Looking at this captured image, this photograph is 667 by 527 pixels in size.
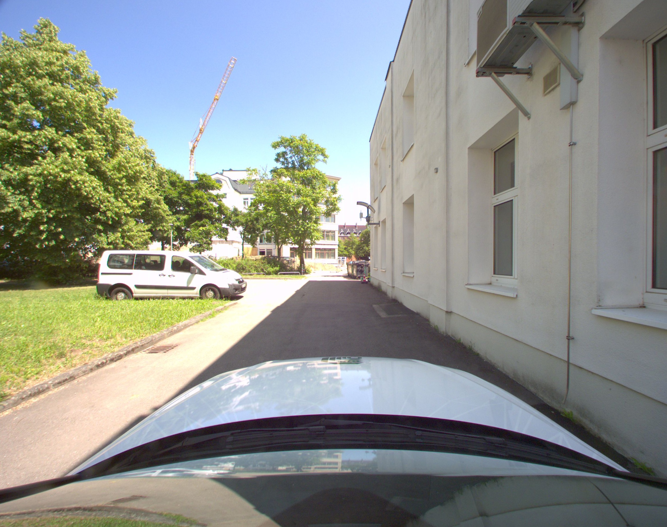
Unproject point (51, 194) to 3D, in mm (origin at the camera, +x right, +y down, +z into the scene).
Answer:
(-13678, -3177, 11891)

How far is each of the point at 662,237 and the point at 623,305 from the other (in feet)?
2.40

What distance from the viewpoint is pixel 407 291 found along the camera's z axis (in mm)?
7570

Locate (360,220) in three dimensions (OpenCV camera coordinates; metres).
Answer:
(1.29, -2.37, 14.57)

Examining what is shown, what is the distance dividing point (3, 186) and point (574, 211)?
19.0 meters

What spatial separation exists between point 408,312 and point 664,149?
5.39 metres

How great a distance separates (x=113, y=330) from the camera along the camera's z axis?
15.6 ft

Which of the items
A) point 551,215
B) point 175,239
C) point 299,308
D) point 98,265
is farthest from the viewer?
point 175,239

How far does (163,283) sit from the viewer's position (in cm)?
887

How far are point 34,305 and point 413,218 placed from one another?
11084 mm

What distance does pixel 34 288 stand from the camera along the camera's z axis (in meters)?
12.9

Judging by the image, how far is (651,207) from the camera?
89.3 inches

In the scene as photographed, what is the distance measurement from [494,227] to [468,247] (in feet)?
1.79

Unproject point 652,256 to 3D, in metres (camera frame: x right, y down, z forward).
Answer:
(2.85, -0.05, 2.27)

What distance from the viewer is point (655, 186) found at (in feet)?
7.52

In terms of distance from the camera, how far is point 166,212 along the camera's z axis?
21962 mm

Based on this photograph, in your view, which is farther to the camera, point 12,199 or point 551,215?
point 12,199

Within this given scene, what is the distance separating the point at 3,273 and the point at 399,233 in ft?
106

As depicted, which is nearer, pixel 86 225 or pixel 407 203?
pixel 407 203

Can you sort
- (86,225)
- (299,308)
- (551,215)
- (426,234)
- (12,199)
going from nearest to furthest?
(551,215) → (426,234) → (299,308) → (12,199) → (86,225)

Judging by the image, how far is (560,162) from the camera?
7.95 feet

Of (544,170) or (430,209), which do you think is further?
(430,209)

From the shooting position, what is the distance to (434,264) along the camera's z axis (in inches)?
208
